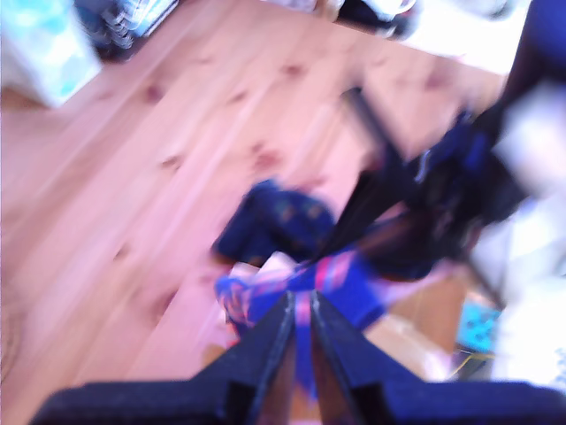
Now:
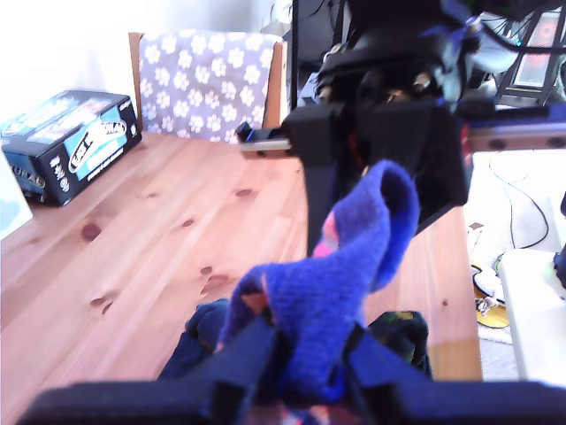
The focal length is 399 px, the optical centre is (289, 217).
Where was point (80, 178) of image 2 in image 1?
[140, 34]
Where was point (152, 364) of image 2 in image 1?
[214, 221]
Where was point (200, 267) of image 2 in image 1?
[252, 144]
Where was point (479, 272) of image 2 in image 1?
hidden
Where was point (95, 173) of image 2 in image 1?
[153, 28]
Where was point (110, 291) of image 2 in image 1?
[177, 155]
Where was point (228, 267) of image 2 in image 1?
[276, 148]
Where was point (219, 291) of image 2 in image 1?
[267, 170]
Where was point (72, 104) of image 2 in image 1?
out of view
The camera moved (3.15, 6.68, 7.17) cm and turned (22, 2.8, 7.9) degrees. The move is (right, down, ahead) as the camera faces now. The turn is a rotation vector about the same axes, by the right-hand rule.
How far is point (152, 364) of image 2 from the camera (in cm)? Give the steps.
Match in image 1: (214, 221)
Lens distortion: small
With the camera's turn undone = (214, 221) rotated by (-22, -2.8, -7.9) degrees = (199, 397)
Parallax in x = 199 - 152 = 47 px
Pixels from centre = 199 - 289 = -90 px
Depth = (focal length × move right - pixels from centre × move ahead) / parallax = (399 × 3.15 - (-90) × 7.17) / 47 = (1256.85 - (-645.3)) / 47 = 1902.15 / 47 = 40.5 cm
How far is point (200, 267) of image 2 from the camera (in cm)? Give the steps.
Match in image 1: (252, 144)
Lens distortion: small
With the camera's turn undone = (252, 144) rotated by (-22, -2.8, -7.9) degrees = (233, 306)
Parallax in y = 306 - 267 = 39 px
Pixels from centre = 306 - 217 = 89 px
Depth = (focal length × move down - pixels from centre × move ahead) / parallax = (399 × 6.68 - 89 × 7.17) / 39 = (2665.32 - 638.13) / 39 = 2027.19 / 39 = 52.0 cm
